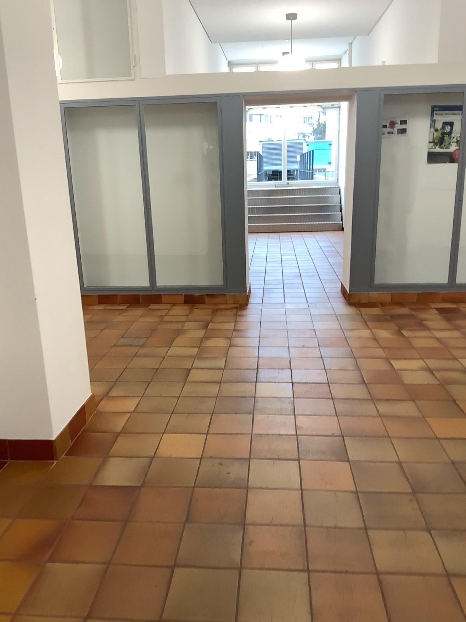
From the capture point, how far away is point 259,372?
383 centimetres

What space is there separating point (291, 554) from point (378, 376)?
6.26 ft

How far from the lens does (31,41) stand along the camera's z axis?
2.45 metres

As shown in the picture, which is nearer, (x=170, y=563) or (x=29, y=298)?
(x=170, y=563)

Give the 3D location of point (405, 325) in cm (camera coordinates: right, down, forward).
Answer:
(162, 20, 483)

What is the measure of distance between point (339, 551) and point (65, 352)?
1.71m

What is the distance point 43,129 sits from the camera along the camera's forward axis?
2566mm

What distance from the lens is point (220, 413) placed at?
3186 millimetres

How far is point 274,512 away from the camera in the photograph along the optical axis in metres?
2.25

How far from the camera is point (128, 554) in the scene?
2.04 metres

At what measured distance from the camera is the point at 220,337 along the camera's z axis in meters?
4.61

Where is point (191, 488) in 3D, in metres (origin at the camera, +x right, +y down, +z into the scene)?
(-0.19, 0.87, 2.44)

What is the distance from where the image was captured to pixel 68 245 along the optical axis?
284 cm

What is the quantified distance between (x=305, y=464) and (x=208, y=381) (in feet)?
3.99

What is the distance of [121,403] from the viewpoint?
10.9 feet

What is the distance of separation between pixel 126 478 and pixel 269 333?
7.90 ft

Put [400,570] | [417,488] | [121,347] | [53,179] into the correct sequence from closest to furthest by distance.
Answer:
[400,570], [417,488], [53,179], [121,347]

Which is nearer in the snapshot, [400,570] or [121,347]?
[400,570]

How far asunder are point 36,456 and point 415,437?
80.0 inches

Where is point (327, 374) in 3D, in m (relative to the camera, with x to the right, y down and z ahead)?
(0.69, 0.51, 3.74)

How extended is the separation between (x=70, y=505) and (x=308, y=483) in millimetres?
1103

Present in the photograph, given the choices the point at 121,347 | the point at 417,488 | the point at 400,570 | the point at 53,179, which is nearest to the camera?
the point at 400,570
